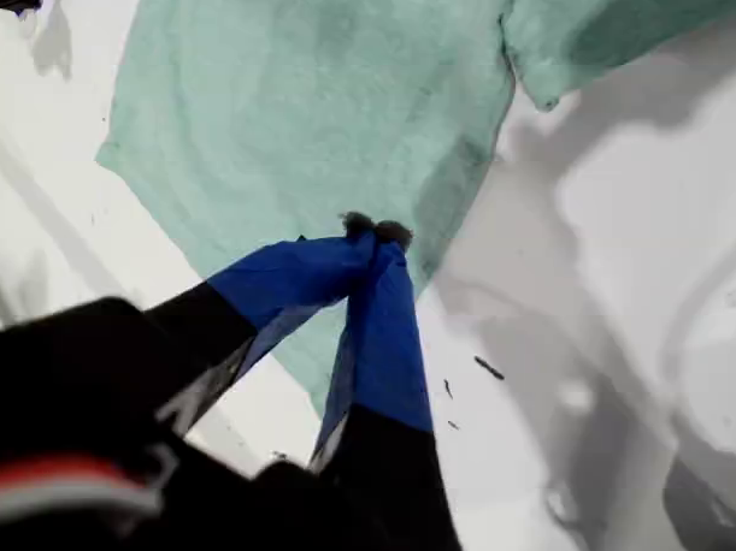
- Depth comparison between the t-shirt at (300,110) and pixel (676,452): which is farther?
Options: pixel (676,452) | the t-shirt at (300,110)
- the t-shirt at (300,110)
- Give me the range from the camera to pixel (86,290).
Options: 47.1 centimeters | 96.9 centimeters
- 47.1 centimeters
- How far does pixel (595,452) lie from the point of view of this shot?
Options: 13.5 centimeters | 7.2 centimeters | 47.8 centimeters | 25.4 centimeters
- 25.4 centimeters
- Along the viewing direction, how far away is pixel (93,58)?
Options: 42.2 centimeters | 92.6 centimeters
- 42.2 centimeters
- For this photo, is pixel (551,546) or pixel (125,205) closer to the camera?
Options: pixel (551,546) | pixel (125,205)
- pixel (551,546)
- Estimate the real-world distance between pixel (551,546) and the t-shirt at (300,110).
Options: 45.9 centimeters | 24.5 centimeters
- 24.5 centimeters
